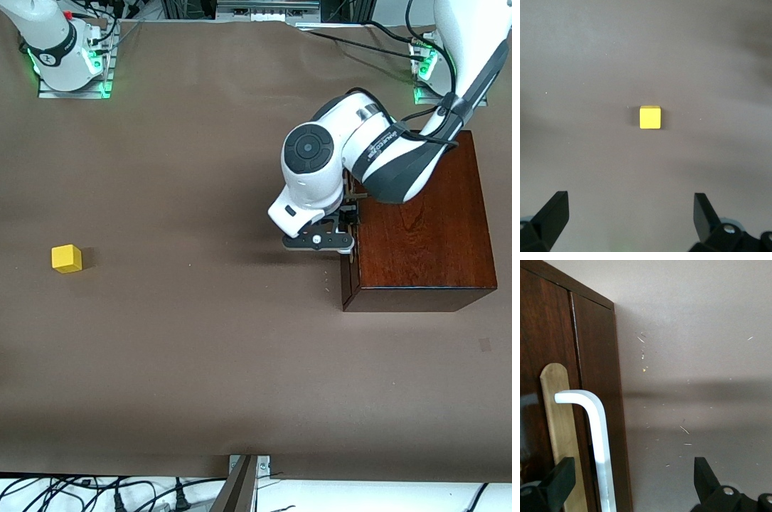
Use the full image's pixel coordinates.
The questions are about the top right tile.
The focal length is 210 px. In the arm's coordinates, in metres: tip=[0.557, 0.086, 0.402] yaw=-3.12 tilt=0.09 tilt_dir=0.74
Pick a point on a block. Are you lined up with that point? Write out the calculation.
Block: at (650, 117)
Where the gripper would land: (651, 119)
Error right in the image: about -0.001 m
Error up in the image: about 0.004 m
Image right, in the arm's axes = (cos(yaw), sin(yaw)) = (cos(-3.12), sin(-3.12)) = (-1.000, -0.022)
Image up, in the arm's axes = (-sin(yaw), cos(yaw)) = (0.022, -1.000)
Move = error right * image right + error up * image up = -0.001 * (-1.000, -0.022) + 0.004 * (0.022, -1.000) = (0.001, -0.004) m
Target = tip + move = (0.557, 0.086) + (0.001, -0.004) = (0.558, 0.082) m
Length of the move = sqrt(0.001^2 + (-0.004)^2) = 0.004 m
Lined up (within 0.02 m)? 0.004 < 0.02, so yes
